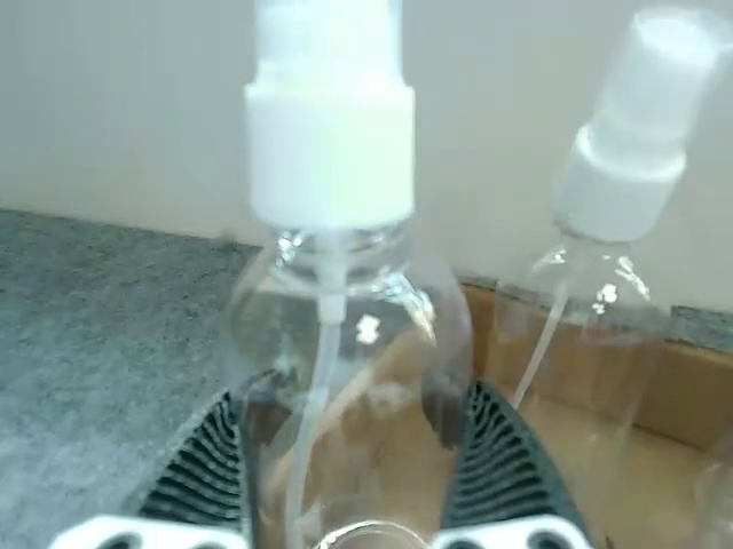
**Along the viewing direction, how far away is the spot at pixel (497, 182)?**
About 27.3 cm

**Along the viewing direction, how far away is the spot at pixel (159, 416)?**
About 21.4 cm

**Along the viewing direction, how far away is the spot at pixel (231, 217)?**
About 33.8 cm

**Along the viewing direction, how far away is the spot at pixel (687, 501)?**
About 17.0 cm

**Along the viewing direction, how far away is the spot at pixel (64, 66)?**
About 31.9 cm

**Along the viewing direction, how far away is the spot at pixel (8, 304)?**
About 28.8 cm

